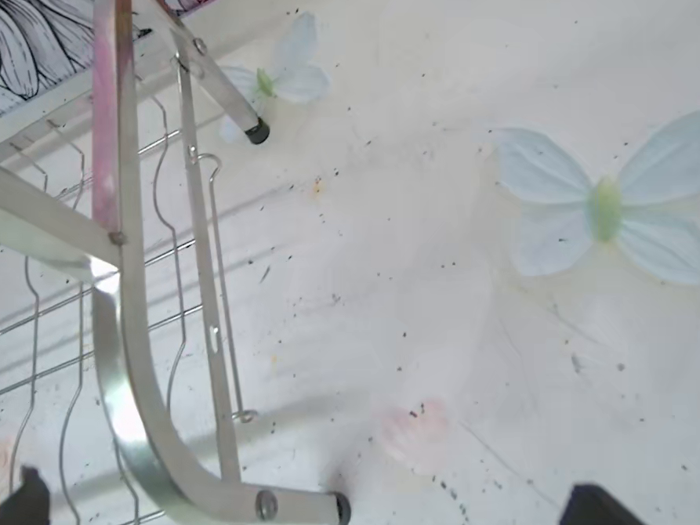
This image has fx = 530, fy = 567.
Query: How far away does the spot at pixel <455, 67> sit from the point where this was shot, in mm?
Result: Its depth is about 327 mm.
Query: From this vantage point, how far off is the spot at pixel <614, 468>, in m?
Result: The spot at pixel <614, 468> sits about 0.236 m away.
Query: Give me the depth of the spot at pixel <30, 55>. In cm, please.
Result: 47.5 cm from the camera.
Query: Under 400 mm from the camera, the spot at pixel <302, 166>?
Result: Yes.
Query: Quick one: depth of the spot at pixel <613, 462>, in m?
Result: I'd say 0.236 m.
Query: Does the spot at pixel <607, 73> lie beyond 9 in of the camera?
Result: Yes.
